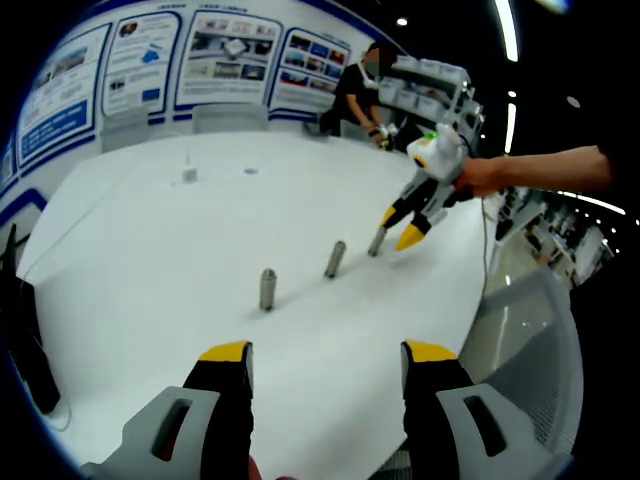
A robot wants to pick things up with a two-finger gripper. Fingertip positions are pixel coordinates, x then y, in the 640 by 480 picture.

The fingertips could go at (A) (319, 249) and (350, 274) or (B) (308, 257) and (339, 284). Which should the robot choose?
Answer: A

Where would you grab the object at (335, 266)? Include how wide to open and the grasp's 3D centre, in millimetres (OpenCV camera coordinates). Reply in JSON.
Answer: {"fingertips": [[321, 250], [349, 274]], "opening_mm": 52, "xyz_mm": [15, 22, 281]}

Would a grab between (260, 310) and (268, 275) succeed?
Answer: Yes

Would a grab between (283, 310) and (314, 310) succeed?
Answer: No

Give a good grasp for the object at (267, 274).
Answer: [[253, 290], [282, 293]]

